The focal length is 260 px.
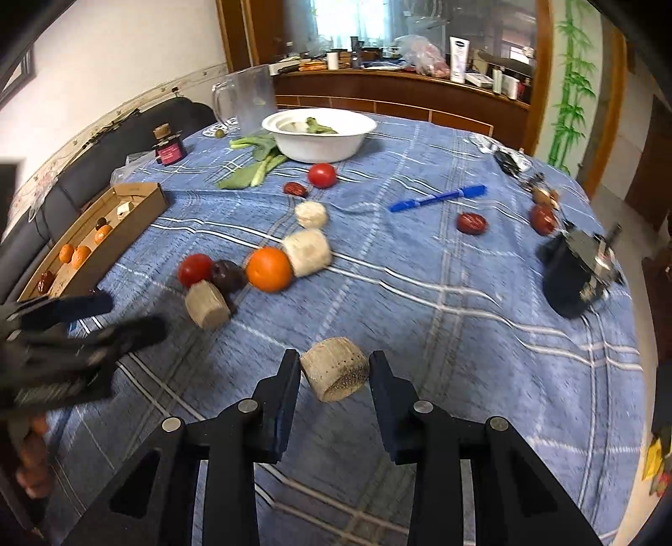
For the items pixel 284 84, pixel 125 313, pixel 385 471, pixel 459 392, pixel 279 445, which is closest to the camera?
pixel 279 445

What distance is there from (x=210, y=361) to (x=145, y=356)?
6.5cm

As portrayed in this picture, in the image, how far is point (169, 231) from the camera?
257 millimetres

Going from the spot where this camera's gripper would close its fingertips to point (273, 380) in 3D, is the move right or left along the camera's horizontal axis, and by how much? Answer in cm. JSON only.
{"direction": "left", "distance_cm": 2.3}

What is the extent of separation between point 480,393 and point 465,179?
261 millimetres

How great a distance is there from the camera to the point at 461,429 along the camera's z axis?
0.066m

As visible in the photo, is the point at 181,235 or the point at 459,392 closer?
the point at 459,392

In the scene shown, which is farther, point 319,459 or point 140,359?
point 140,359

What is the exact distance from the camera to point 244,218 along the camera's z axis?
24.9 centimetres

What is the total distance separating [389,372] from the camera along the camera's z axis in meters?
0.095

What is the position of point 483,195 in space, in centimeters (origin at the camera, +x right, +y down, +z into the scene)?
(17.8, -11.1, 25.1)

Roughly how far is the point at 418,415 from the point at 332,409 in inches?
2.98

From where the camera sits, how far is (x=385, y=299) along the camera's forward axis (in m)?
0.177

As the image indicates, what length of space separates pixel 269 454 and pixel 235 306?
138mm

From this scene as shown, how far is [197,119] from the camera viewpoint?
102.7 cm

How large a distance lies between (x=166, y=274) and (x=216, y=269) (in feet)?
0.243

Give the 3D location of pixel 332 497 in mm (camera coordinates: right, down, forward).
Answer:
(0, 109, 103)

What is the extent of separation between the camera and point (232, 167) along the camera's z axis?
0.333 m

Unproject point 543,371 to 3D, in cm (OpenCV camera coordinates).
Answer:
(14.2, 5.5, 12.4)

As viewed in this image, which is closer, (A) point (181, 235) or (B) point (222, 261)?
(B) point (222, 261)

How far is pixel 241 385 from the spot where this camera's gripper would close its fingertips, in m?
0.064

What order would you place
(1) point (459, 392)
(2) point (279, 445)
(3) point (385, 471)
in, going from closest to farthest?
(2) point (279, 445) < (3) point (385, 471) < (1) point (459, 392)

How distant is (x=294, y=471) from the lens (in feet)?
0.371

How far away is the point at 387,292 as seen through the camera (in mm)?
181

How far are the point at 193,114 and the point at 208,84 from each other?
0.348 meters

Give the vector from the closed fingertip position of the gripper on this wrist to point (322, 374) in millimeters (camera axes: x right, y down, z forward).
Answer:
(-5, -1, -25)

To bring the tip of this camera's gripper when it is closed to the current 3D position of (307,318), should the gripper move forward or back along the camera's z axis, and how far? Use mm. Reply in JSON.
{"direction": "forward", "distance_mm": 44}
